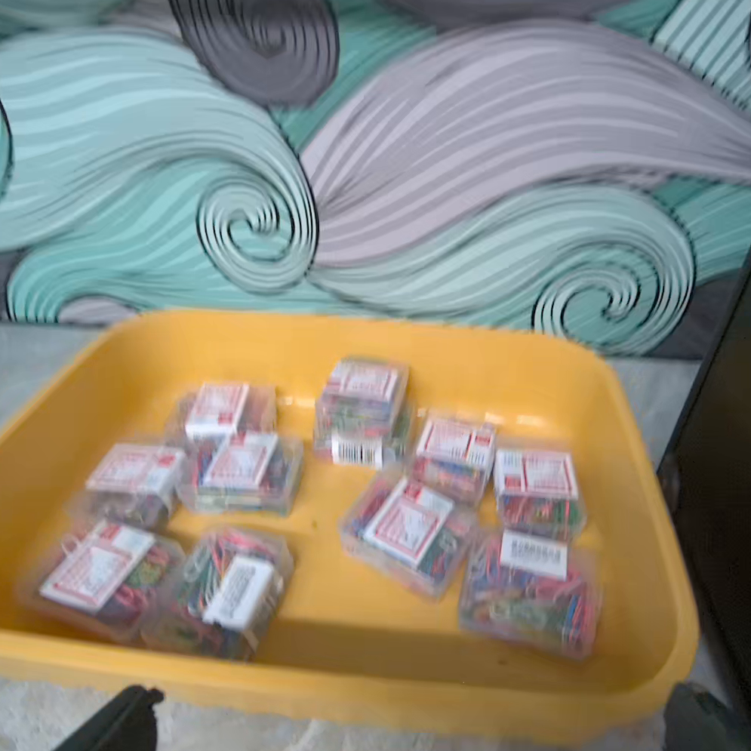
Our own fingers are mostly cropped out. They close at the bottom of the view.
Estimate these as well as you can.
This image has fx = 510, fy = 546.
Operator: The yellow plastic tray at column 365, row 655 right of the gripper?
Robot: nope
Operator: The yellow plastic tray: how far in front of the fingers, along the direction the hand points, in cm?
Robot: About 12.7 centimeters, forward only.
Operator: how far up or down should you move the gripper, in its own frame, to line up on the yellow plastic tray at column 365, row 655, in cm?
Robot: It's 13.3 centimeters down in the gripper's frame.
